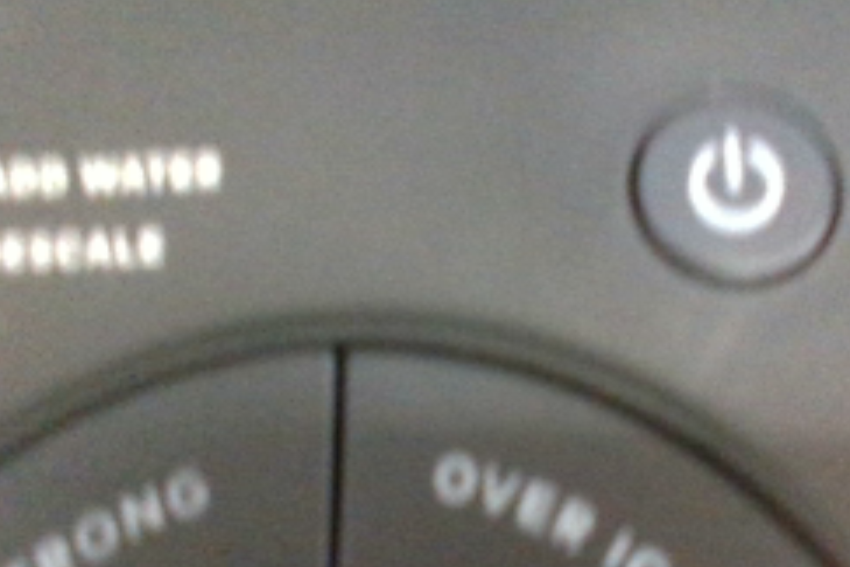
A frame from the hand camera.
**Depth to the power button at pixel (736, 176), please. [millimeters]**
65 mm

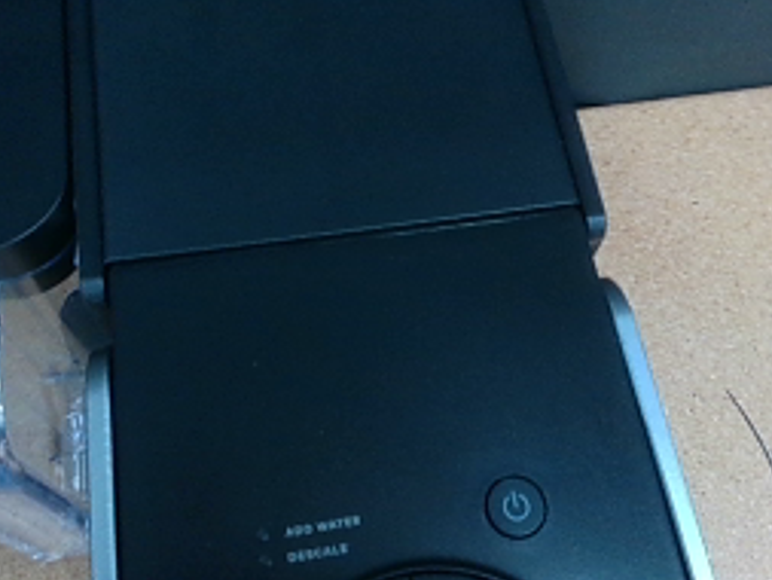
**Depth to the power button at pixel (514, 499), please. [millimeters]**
188 mm

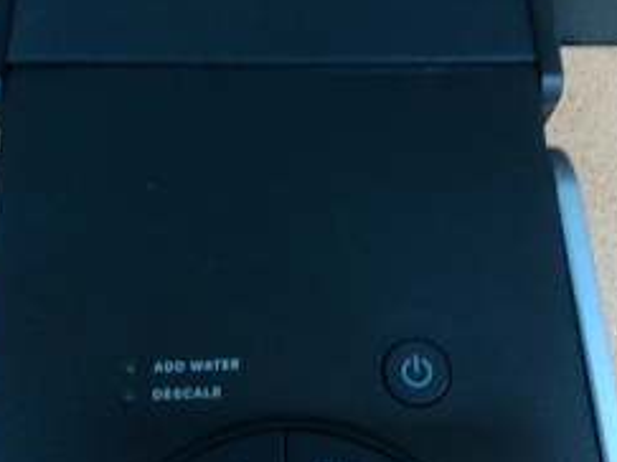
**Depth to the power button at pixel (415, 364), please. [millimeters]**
138 mm

